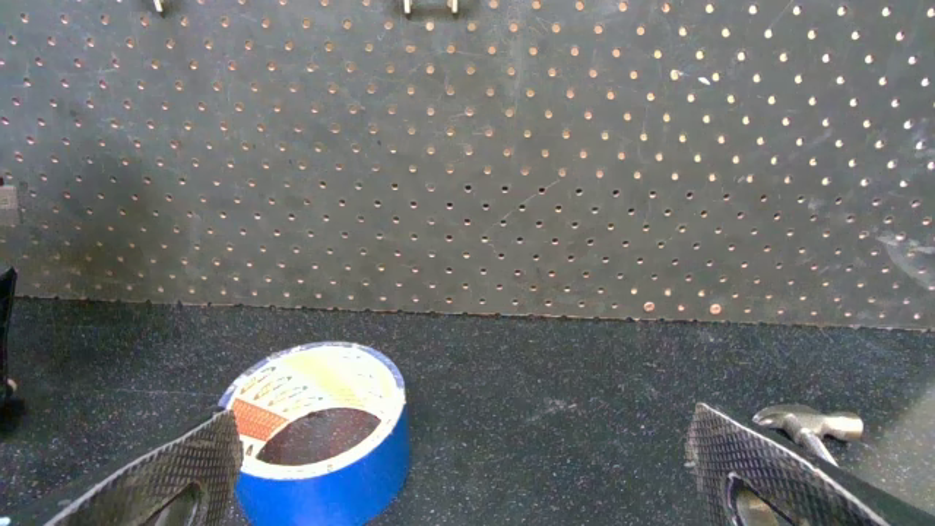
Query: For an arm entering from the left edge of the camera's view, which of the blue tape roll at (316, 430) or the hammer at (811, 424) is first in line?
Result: The blue tape roll
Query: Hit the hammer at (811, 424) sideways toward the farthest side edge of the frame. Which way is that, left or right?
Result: Left
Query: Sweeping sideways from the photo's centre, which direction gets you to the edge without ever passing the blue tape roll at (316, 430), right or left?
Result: Right
